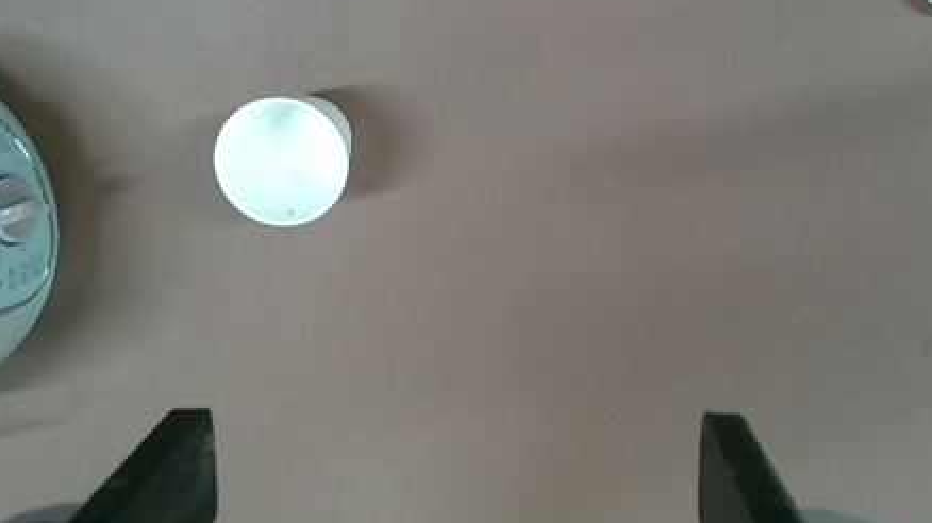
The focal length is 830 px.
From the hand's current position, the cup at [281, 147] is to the left.
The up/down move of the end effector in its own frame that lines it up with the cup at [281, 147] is 0.03 m up.
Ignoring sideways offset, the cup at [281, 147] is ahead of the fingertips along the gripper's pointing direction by 0.32 m.
